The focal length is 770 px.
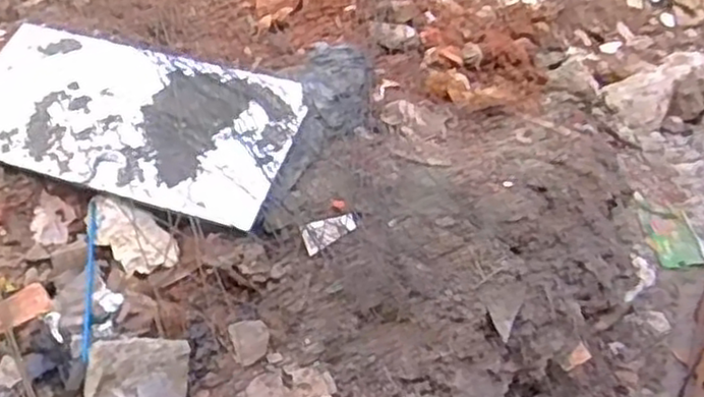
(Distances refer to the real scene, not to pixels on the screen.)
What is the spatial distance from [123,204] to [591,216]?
2.063ft

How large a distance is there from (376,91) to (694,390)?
70.6 centimetres

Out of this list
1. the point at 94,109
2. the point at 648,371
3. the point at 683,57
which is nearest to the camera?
the point at 94,109

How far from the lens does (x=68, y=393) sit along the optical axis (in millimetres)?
878

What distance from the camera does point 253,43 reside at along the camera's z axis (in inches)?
46.40

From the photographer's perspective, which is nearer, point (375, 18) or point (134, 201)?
point (134, 201)

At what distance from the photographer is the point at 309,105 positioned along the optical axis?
105.0 cm

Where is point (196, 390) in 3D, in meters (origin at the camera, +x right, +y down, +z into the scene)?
(-0.191, 0.236, 0.931)

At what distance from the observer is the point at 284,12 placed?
3.999ft

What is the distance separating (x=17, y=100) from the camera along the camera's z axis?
43.03 inches

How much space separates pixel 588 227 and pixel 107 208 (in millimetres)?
644

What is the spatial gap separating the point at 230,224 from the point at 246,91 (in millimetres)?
220

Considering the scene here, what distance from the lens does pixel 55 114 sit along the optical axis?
3.507ft

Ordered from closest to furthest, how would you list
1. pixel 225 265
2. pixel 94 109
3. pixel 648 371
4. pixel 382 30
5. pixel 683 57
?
pixel 225 265, pixel 94 109, pixel 382 30, pixel 648 371, pixel 683 57

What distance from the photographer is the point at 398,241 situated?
0.952m

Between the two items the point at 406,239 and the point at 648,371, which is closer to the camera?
the point at 406,239

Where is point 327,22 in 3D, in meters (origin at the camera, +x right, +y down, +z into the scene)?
(-0.040, -0.275, 1.210)

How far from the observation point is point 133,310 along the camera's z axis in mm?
936

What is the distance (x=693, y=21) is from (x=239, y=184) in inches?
69.14

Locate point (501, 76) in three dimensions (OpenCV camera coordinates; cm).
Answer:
(25.1, -20.6, 132.8)

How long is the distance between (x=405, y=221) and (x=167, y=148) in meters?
0.329

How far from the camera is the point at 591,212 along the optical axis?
3.538 ft
